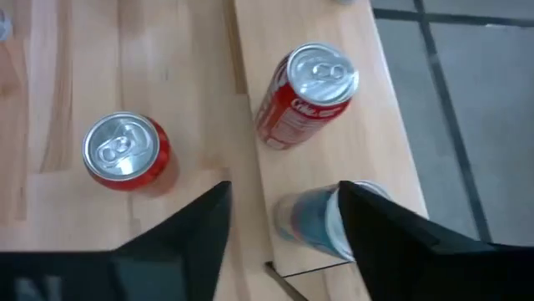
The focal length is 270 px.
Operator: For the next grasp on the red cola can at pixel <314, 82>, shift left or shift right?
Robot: right
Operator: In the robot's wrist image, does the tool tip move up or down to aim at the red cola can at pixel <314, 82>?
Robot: up
